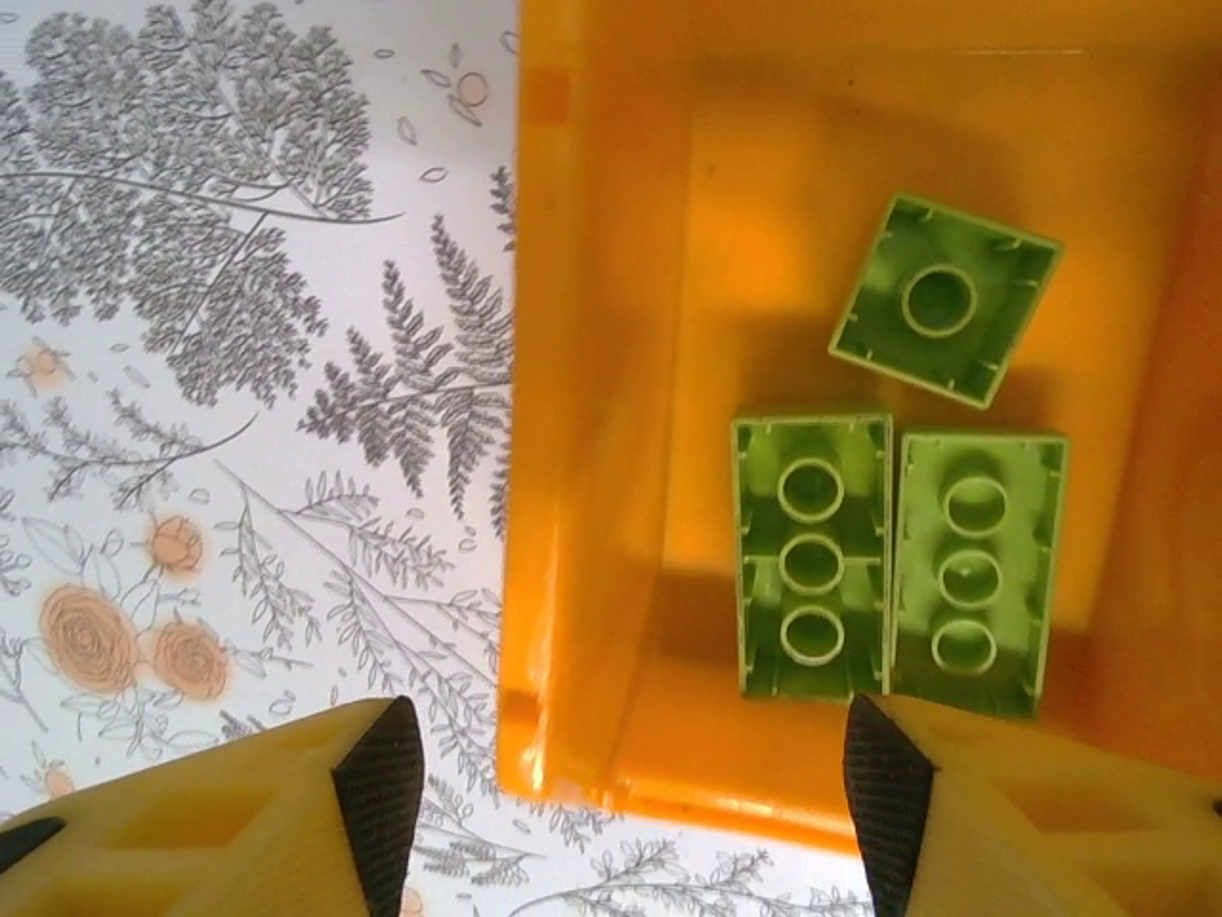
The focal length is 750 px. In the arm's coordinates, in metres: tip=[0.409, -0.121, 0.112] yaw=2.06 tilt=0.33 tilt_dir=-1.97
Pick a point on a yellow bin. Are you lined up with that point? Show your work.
Yellow bin: at (583, 383)
Going straight down, the gripper lands at: (708, 528)
Error right in the picture ≈ -0.011 m
Error up in the picture ≈ 0.042 m
Picture right, in the arm's axes = (cos(yaw), sin(yaw)) = (cos(2.06), sin(2.06)) = (-0.470, 0.883)
Picture up, in the arm's axes = (-sin(yaw), cos(yaw)) = (-0.883, -0.470)
Move = error right × picture right + error up × picture up = -0.011 × (-0.470, 0.883) + 0.042 × (-0.883, -0.470) = (-0.032, -0.029) m
Target = tip + move = (0.409, -0.121) + (-0.032, -0.029) = (0.377, -0.150) m
Length of the move = √((-0.032)² + (-0.029)²) = 0.043 m
Lined up (within 0.02 m)? 0.043 ≥ 0.02, so no
